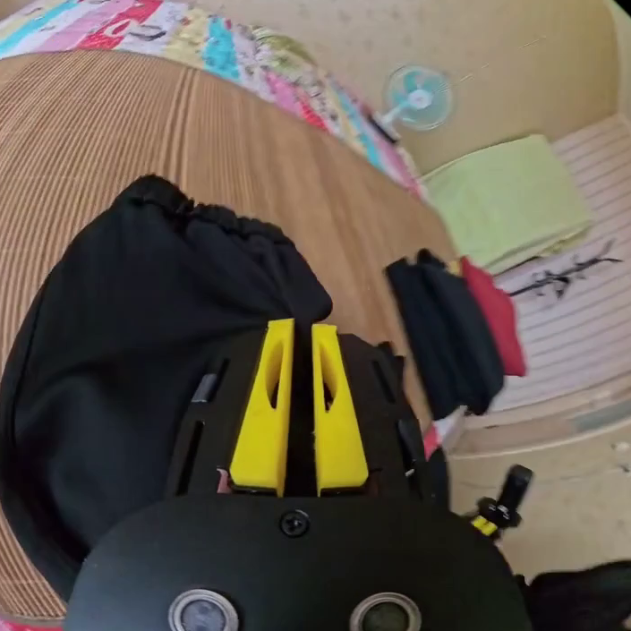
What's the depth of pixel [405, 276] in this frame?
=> From where the picture was taken, pixel [405, 276] is about 21.4 inches away.
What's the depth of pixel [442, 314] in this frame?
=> From where the picture was taken, pixel [442, 314] is about 20.1 inches away.
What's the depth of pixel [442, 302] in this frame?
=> From where the picture was taken, pixel [442, 302] is about 19.9 inches away.
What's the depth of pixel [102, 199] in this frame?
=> From where the picture was taken, pixel [102, 199] is about 7.5 inches away.
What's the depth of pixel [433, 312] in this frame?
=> From where the picture was taken, pixel [433, 312] is about 20.2 inches away.
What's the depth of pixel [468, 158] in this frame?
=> From where the picture was taken, pixel [468, 158] is about 65.8 inches away.
